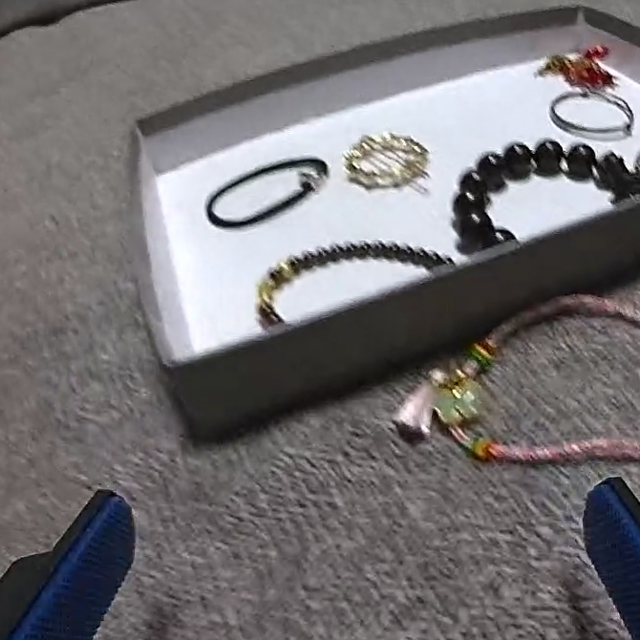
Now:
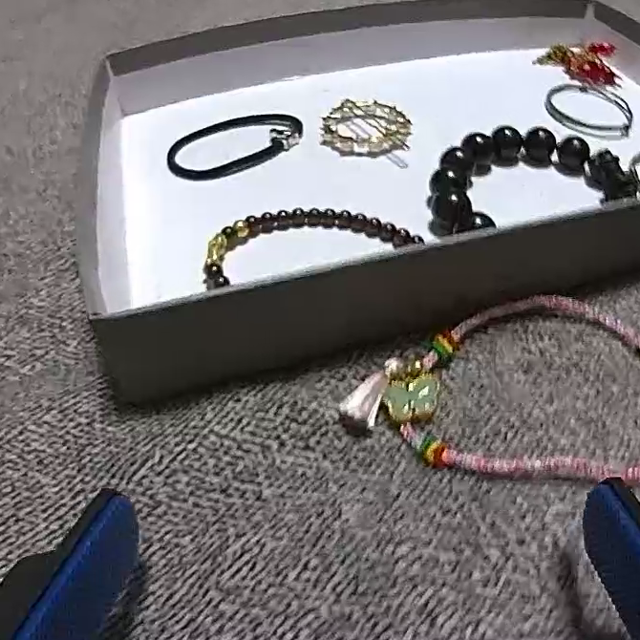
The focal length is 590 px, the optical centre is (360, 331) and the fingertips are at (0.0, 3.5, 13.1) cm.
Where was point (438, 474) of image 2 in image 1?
[488, 467]
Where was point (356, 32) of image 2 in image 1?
[366, 69]
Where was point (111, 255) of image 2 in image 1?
[170, 307]
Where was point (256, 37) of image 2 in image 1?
[273, 86]
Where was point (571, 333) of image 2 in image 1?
[596, 328]
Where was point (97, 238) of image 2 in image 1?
[156, 292]
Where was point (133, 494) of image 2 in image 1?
[219, 514]
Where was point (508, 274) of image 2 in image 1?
[532, 281]
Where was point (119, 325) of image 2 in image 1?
[191, 369]
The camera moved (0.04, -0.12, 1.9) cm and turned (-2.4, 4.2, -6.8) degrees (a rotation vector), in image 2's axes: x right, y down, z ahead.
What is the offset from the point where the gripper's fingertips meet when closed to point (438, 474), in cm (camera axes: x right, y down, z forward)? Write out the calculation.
Same point in image 1: (488, 467)
Lens distortion: too large to triangulate
Depth ≈ 14.2 cm
Right of the camera = (x - centre x) * depth / focal length = (438 - 360) * 14.2 / 590 = 1.9 cm
Down from the camera = (y - centre y) * depth / focal length = (474 - 331) * 14.2 / 590 = 3.4 cm
From the fingertips = (right, down, depth) - fingertips = (1.9, 3.4, 14.2) - (0.0, 3.5, 13.1) = (1.9, -0.1, 1.1) cm
Between the fingers? maybe
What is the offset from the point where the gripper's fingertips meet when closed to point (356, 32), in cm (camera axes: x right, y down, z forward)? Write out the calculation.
Same point in image 1: (366, 69)
Lens distortion: too large to triangulate
Depth ≈ 28.3 cm
Right of the camera ≈ -0.2 cm
Down from the camera ≈ -15.8 cm
From the fingertips = (right, down, depth) - fingertips = (-0.2, -15.8, 28.3) - (0.0, 3.5, 13.1) = (-0.2, -19.3, 15.2) cm
Between the fingers? no
